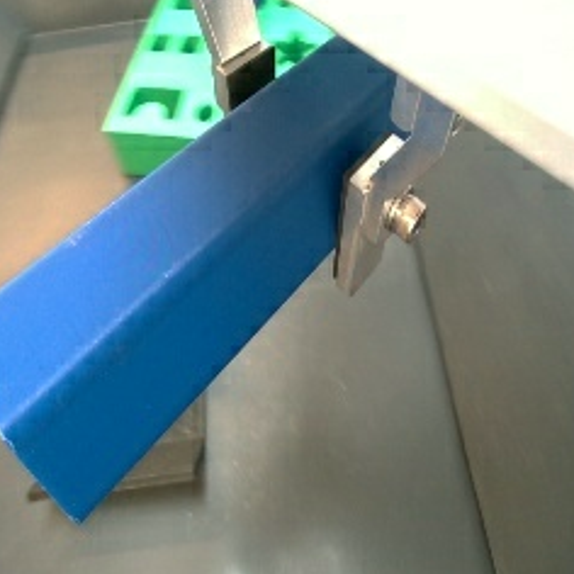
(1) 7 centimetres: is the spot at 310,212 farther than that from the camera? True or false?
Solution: True.
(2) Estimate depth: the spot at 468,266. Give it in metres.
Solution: 0.323 metres.
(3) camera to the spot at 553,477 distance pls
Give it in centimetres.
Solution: 24.4 centimetres.
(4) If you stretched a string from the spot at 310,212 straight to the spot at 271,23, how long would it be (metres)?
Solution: 0.414 metres.
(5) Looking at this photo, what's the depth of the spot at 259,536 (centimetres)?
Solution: 28.1 centimetres.
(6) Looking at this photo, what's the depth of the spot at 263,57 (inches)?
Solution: 5.5 inches.
